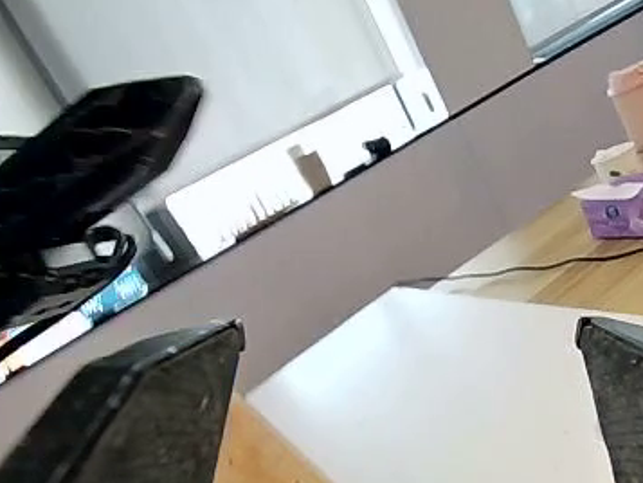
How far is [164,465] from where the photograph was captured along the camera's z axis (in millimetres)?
73

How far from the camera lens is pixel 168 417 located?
2.93 inches

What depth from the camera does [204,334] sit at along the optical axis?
0.297ft

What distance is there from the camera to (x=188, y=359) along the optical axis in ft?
0.27

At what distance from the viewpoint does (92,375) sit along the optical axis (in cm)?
7.2

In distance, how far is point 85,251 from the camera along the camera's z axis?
24.2 cm

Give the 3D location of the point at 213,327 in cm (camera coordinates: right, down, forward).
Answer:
(-1.8, 1.5, 9.7)

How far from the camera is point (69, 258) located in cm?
24.0

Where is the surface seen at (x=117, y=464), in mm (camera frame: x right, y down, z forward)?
(-23, 25, 64)

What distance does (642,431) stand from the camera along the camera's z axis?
0.227 ft

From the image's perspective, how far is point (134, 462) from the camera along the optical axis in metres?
0.07

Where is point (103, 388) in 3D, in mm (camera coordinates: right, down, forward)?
(-26, 18, 69)
